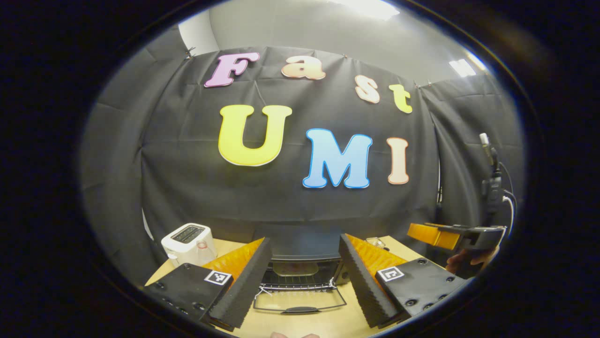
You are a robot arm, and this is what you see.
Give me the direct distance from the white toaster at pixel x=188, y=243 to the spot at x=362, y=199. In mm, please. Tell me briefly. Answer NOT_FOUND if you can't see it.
About 815 millimeters, straight-line.

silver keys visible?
nope

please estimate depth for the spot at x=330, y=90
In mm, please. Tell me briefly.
About 702 millimeters from the camera.

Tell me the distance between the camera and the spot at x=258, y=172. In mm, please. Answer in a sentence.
That's 660 millimeters.

